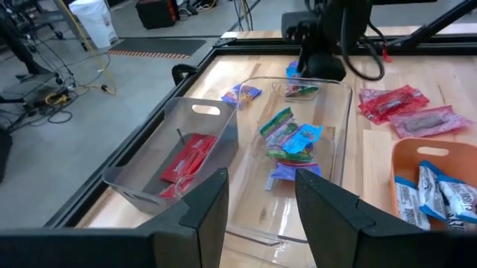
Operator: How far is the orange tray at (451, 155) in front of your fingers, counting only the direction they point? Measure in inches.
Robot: 7.3
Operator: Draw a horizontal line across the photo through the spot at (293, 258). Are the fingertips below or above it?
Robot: above
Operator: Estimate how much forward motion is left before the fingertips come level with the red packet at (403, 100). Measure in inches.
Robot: 13.5
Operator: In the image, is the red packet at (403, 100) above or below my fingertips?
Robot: above
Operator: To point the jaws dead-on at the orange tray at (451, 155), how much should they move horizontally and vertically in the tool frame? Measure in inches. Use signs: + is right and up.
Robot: 10.3, -2.9
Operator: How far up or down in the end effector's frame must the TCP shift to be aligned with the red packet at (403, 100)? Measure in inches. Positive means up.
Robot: -1.3
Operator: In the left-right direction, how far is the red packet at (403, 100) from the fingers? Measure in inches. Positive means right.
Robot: 11.4
